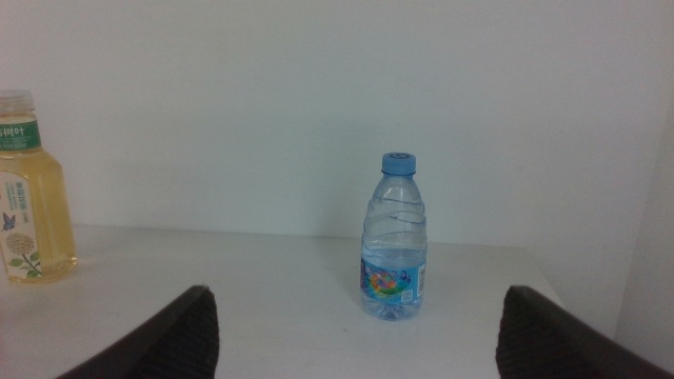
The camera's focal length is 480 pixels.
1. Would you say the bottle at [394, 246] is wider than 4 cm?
yes
